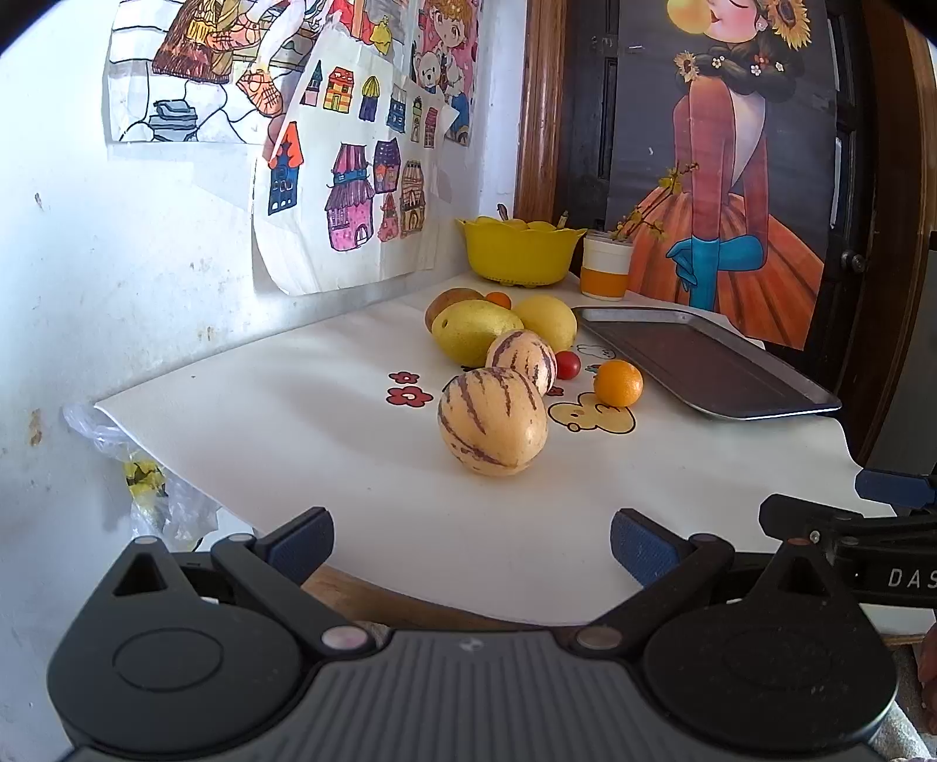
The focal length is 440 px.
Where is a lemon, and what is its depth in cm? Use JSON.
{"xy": [547, 321], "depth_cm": 35.1}
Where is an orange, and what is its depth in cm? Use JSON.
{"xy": [617, 383], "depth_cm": 28.8}
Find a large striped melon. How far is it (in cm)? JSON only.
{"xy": [493, 421], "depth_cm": 18.9}
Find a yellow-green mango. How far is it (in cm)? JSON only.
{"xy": [474, 330], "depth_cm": 31.4}
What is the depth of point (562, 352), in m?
0.337
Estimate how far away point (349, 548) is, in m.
0.161
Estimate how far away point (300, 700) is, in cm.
4.5
